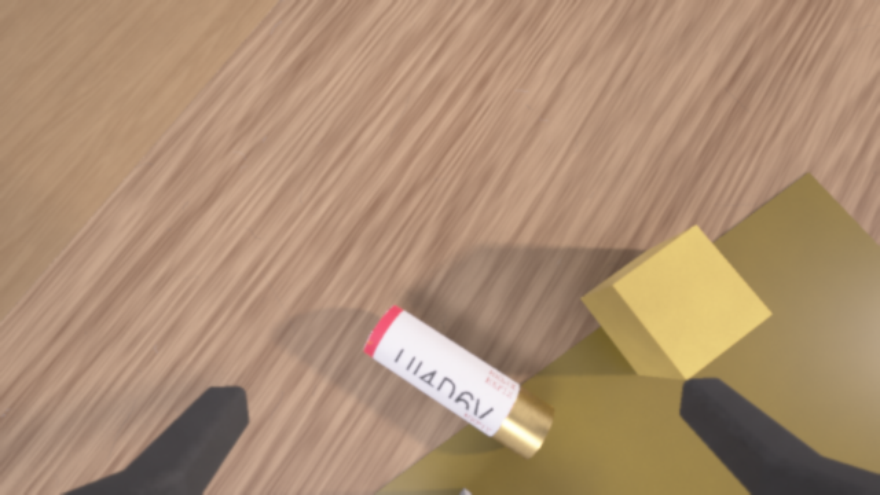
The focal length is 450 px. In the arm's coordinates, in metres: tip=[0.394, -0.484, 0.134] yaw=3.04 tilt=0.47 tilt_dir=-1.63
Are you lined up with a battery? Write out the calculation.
Battery: at (461, 381)
Where the gripper would land: (459, 387)
Offset right in the picture ~ 0.001 m
Offset up in the picture ~ 0.002 m
Picture right, in the arm's axes = (cos(yaw), sin(yaw)) = (cos(3.04), sin(3.04)) = (-0.995, 0.101)
Picture up, in the arm's axes = (-sin(yaw), cos(yaw)) = (-0.101, -0.995)
Move = offset right * picture right + offset up * picture up = 0.001 * (-0.995, 0.101) + 0.002 * (-0.101, -0.995) = (-0.001, -0.002) m
Target = tip + move = (0.394, -0.484) + (-0.001, -0.002) = (0.393, -0.486) m
Distance to move = sqrt((-0.001)**2 + (-0.002)**2) = 0.002 m
Lined up (within 0.02 m)? 0.002 < 0.02, so yes
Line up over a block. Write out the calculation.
Block: at (675, 307)
Where the gripper would land: (459, 387)
Offset right in the picture ~ 0.071 m
Offset up in the picture ~ 0.025 m
Picture right, in the arm's axes = (cos(yaw), sin(yaw)) = (cos(3.04), sin(3.04)) = (-0.995, 0.101)
Picture up, in the arm's axes = (-sin(yaw), cos(yaw)) = (-0.101, -0.995)
Move = offset right * picture right + offset up * picture up = 0.071 * (-0.995, 0.101) + 0.025 * (-0.101, -0.995) = (-0.073, -0.018) m
Target = tip + move = (0.394, -0.484) + (-0.073, -0.018) = (0.321, -0.502) m
Distance to move = sqrt((-0.073)**2 + (-0.018)**2) = 0.075 m
Lined up before moving (within 0.02 m)? 0.075 >= 0.02, so no
